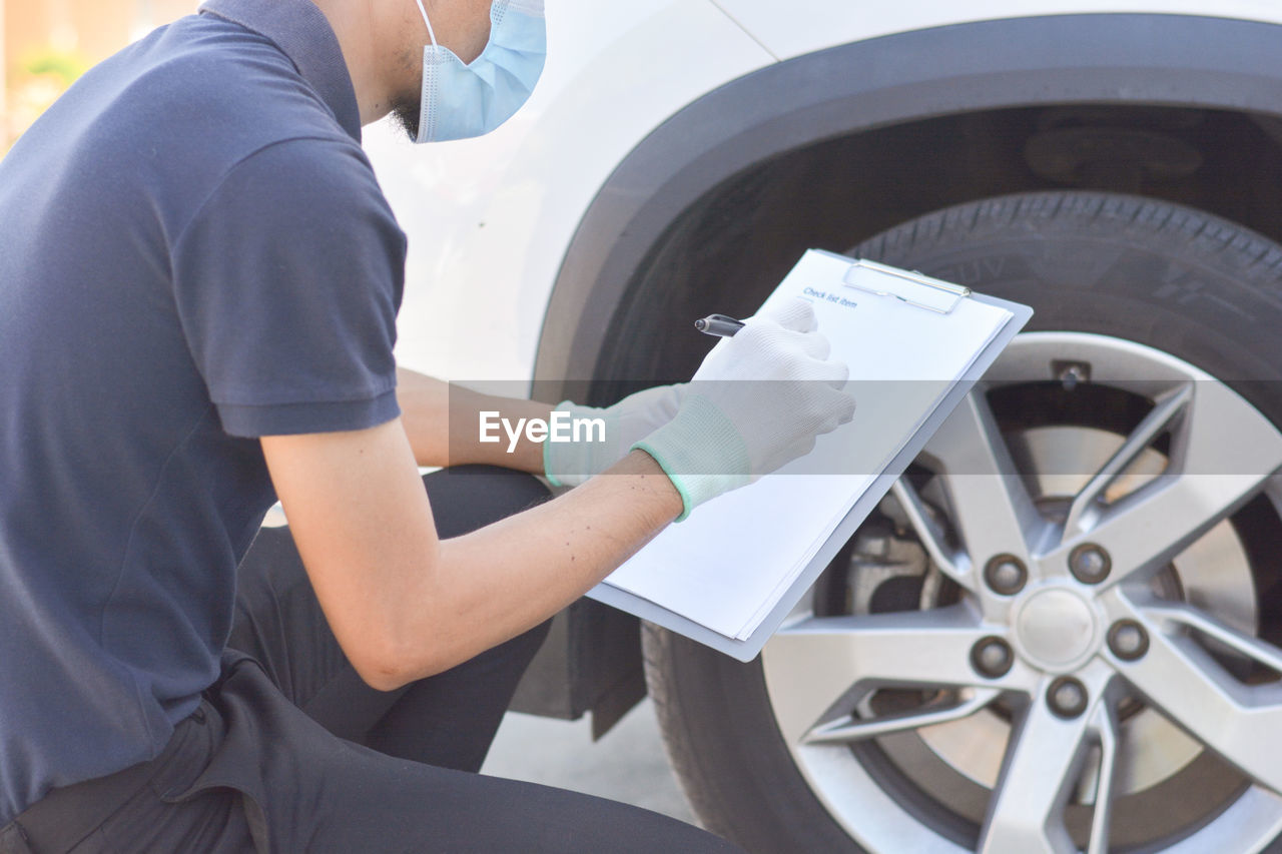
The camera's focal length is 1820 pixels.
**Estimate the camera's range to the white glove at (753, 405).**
1.2 m.

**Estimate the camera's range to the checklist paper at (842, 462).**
1.3 m.

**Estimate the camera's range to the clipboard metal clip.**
1.3 m.

